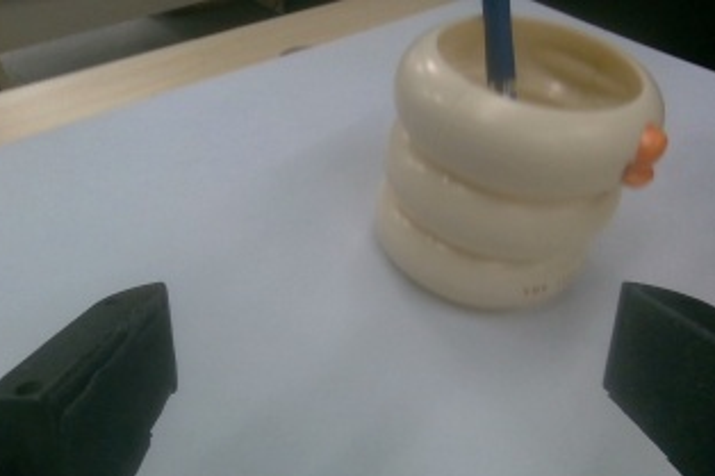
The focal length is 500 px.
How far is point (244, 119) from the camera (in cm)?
32.0
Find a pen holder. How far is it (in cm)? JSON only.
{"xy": [511, 167], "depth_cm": 16.7}
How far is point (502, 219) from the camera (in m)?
0.186
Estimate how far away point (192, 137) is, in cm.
30.1
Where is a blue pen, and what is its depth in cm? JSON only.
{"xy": [497, 30], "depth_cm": 19.7}
